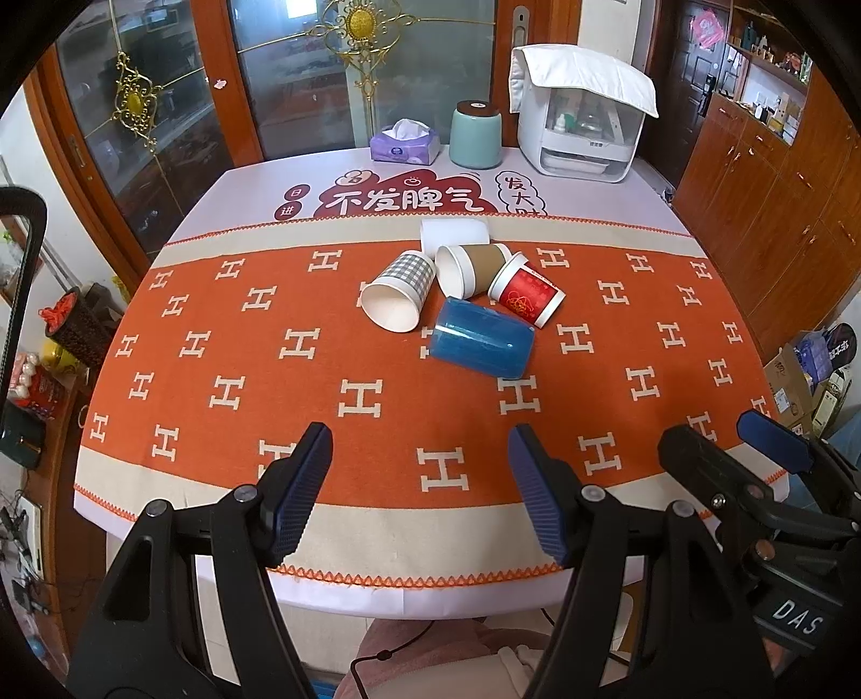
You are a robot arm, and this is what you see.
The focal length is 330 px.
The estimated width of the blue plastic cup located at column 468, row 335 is 67 mm.
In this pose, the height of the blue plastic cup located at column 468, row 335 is 67 mm.
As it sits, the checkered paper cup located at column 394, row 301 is 71 mm tall.
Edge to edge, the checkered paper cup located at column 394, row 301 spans 63 mm.
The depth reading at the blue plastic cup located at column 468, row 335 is 340 mm.
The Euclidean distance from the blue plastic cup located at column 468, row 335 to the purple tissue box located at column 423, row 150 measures 501 mm.
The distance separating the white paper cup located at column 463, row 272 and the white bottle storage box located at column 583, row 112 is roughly 517 mm.
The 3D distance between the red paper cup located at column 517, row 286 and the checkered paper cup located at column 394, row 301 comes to 148 mm.
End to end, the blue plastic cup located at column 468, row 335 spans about 106 mm.
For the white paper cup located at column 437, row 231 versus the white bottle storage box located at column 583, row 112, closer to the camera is the white paper cup.
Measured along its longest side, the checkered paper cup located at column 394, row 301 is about 106 mm.
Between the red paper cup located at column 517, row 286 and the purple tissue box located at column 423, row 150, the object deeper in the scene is the purple tissue box.
